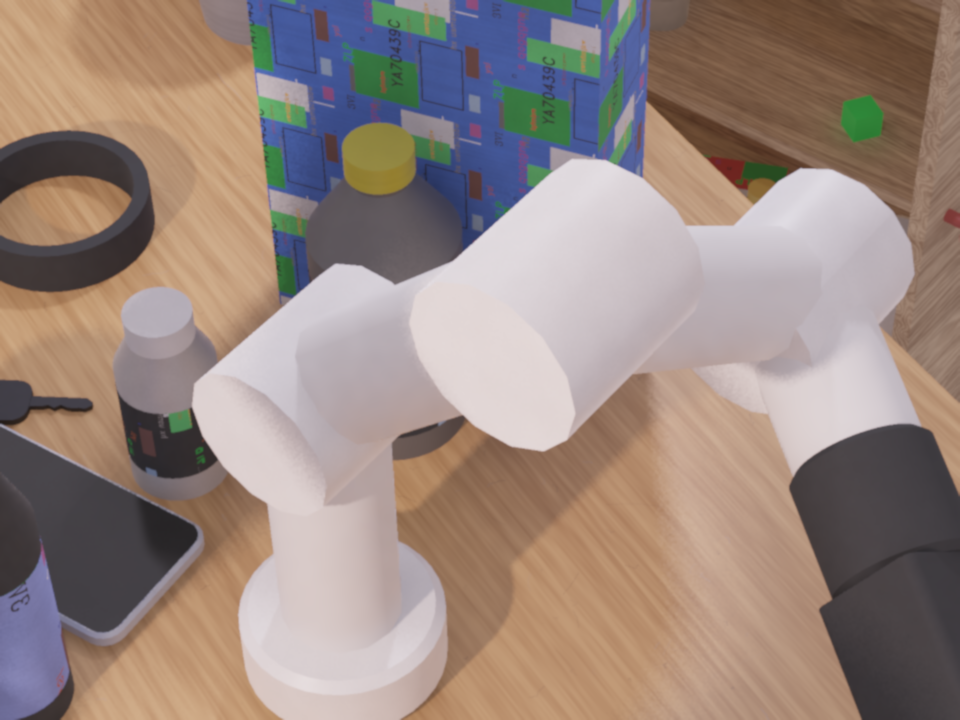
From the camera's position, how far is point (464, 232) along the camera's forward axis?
1.074 meters

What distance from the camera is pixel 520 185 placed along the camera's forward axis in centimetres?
104.0

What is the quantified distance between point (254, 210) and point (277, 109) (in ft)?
0.480

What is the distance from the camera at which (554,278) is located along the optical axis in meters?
0.734

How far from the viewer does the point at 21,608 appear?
3.066 ft

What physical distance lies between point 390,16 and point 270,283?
0.685 ft

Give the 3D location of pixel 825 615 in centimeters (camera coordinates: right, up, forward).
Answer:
(12.2, -9.0, 85.4)

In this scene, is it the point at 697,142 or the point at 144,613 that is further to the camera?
the point at 697,142

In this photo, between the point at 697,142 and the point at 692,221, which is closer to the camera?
the point at 692,221

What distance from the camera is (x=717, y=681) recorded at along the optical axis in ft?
3.289

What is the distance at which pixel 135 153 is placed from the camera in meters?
1.199

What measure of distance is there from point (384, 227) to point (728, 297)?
0.754ft

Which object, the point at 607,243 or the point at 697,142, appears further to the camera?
the point at 697,142

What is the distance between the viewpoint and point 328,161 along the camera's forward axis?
107.5 cm

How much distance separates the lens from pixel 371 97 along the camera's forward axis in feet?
3.403

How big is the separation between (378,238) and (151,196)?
0.732ft

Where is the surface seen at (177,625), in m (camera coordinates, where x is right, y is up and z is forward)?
(-0.128, -0.113, 1.027)
